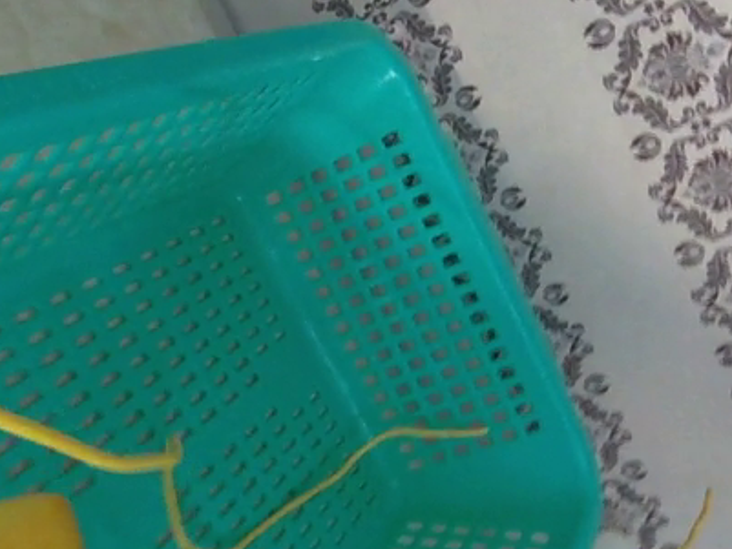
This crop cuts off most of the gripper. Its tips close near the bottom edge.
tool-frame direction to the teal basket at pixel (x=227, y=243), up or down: down
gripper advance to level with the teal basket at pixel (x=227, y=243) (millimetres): 246
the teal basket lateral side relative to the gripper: left
